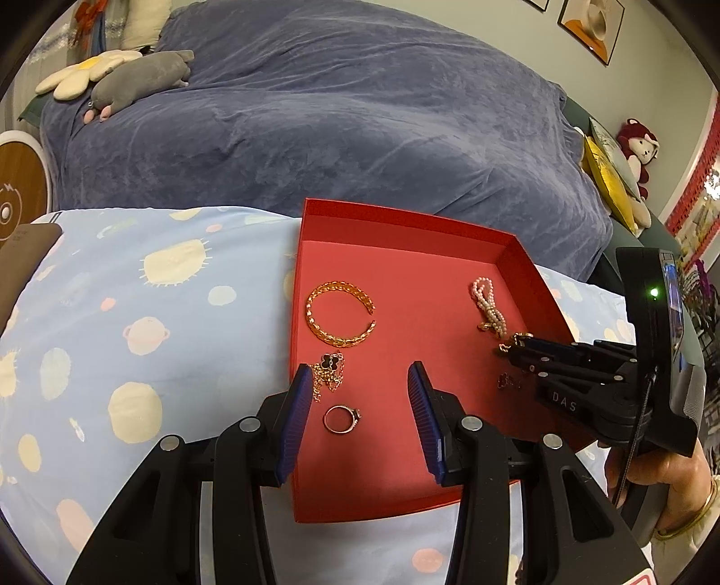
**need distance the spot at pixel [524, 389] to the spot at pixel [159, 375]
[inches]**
11.8 inches

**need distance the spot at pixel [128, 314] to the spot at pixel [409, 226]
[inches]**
10.8 inches

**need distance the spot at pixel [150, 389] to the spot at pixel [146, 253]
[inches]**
5.5 inches

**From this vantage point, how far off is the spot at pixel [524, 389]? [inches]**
8.5 inches

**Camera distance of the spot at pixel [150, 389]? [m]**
0.144 meters

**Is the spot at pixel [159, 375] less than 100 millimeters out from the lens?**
No

